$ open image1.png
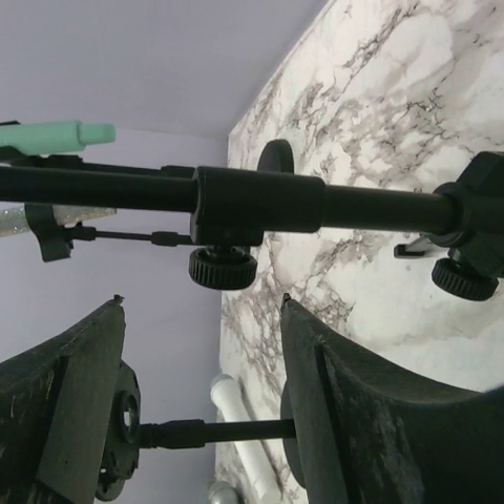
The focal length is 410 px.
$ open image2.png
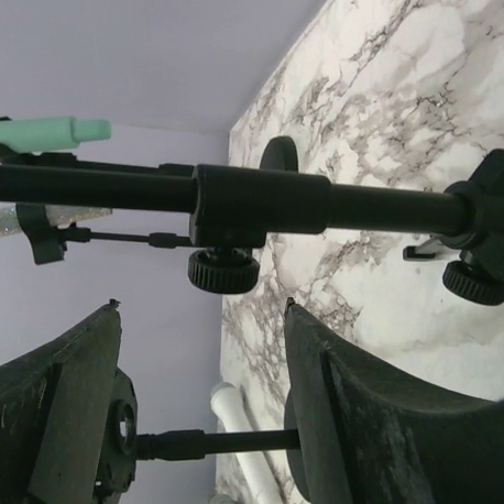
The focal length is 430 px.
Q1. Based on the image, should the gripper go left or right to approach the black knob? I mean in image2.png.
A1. right

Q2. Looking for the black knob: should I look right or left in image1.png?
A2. right

